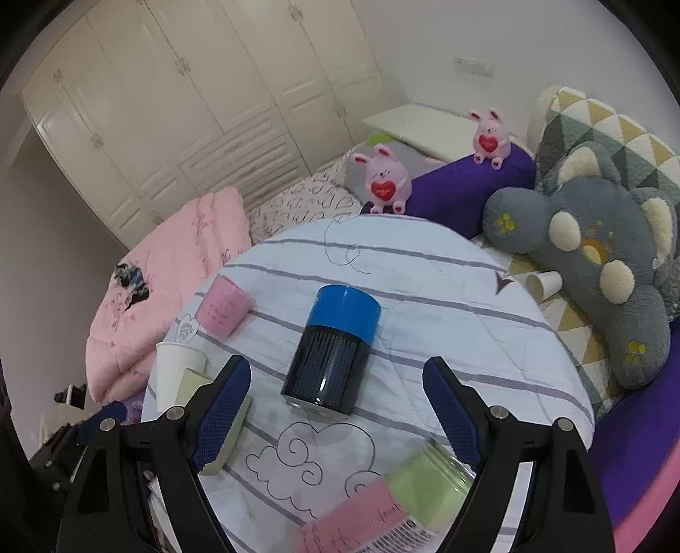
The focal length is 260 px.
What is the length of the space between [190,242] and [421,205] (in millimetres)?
905

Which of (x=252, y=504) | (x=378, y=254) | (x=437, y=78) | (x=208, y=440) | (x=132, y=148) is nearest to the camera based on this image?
(x=208, y=440)

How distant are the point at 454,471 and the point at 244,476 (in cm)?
20.6

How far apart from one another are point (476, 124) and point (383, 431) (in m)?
1.320

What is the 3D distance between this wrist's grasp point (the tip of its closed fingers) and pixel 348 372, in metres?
0.080

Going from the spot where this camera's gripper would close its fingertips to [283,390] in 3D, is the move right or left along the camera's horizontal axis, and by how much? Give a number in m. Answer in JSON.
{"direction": "left", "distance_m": 0.044}

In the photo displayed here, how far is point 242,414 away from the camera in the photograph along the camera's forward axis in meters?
0.233

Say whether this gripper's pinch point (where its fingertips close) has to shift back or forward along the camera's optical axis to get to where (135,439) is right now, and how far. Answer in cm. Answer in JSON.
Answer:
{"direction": "back", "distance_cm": 7.3}

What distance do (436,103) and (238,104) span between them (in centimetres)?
122.8

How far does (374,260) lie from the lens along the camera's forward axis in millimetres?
316

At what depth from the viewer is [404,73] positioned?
1162mm

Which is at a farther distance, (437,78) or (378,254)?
(437,78)

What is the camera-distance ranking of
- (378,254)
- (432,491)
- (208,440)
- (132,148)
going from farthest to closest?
1. (132,148)
2. (378,254)
3. (432,491)
4. (208,440)

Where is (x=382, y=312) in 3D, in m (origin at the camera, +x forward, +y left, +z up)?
(0.271, -0.049, -0.022)

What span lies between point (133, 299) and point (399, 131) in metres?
1.391

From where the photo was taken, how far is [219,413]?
0.264 feet

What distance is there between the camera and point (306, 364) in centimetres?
20.3

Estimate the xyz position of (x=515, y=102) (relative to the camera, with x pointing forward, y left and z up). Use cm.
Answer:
(65.1, -72.1, 75.7)

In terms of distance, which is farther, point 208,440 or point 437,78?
point 437,78

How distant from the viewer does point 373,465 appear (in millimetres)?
185

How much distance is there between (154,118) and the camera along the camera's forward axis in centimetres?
111.8

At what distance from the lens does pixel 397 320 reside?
0.850ft

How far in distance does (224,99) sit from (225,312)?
1.670m

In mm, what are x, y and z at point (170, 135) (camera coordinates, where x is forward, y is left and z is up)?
(1251, 1096, 1035)

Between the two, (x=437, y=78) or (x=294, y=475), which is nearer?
(x=294, y=475)

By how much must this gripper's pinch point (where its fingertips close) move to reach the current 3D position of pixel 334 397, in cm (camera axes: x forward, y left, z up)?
(6.1, 0.2, -4.5)

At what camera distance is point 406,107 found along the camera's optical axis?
4.268ft
